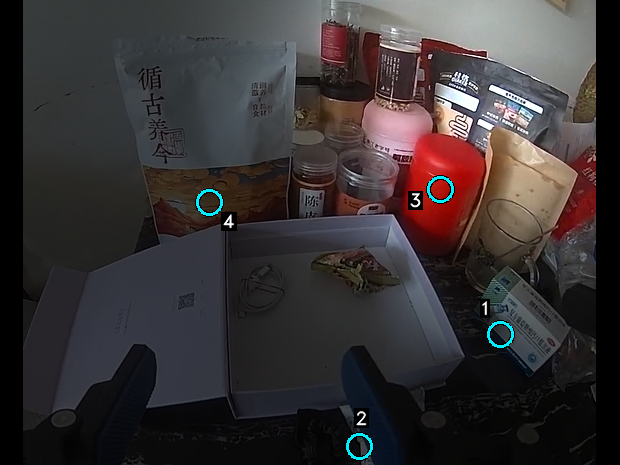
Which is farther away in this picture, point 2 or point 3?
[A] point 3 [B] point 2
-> A
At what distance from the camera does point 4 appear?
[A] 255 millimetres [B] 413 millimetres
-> B
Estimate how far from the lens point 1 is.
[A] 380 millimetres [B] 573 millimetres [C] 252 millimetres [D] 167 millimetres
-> A
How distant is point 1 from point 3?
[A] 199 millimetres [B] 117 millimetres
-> A
